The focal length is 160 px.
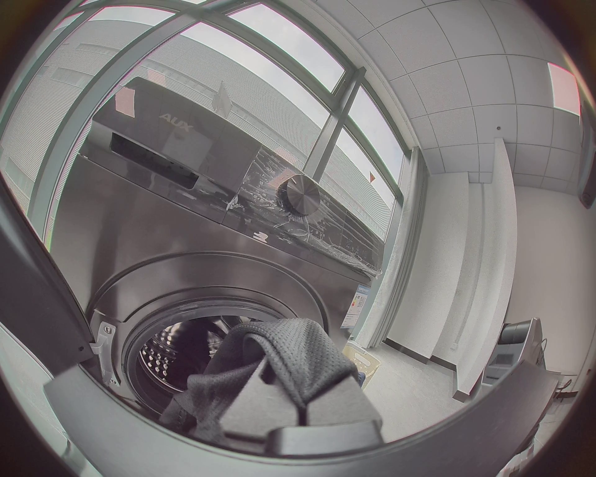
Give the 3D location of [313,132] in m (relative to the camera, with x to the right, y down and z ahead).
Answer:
(0.125, -0.879, 1.185)

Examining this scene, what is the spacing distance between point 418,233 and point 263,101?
2474mm

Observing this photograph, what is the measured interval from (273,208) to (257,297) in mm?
133

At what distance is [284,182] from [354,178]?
4.853 feet

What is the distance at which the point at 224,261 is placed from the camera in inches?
7.62

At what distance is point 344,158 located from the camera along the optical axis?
1.371m

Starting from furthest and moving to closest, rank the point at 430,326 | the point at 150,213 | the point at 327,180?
1. the point at 430,326
2. the point at 327,180
3. the point at 150,213

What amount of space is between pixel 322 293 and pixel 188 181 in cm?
27.0

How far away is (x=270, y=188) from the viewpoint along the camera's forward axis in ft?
0.666

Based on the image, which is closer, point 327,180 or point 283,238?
point 283,238

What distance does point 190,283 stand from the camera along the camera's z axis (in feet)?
0.576

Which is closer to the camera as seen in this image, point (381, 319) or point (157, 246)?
point (157, 246)

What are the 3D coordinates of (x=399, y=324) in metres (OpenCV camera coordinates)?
(1.465, 1.241, 1.913)

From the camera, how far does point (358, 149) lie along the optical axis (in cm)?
146.9

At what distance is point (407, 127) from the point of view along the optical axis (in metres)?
1.699

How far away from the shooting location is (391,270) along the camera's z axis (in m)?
1.718

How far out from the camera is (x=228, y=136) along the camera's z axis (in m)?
0.169

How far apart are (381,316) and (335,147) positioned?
1.829 metres

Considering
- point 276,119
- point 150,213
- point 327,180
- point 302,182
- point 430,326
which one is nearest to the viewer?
point 150,213

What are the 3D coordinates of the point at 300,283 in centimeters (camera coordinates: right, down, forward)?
(0.5, 7.3, 26.0)

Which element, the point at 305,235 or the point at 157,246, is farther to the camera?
the point at 305,235

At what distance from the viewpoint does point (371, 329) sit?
5.246 ft

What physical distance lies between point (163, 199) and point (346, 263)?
0.304 meters
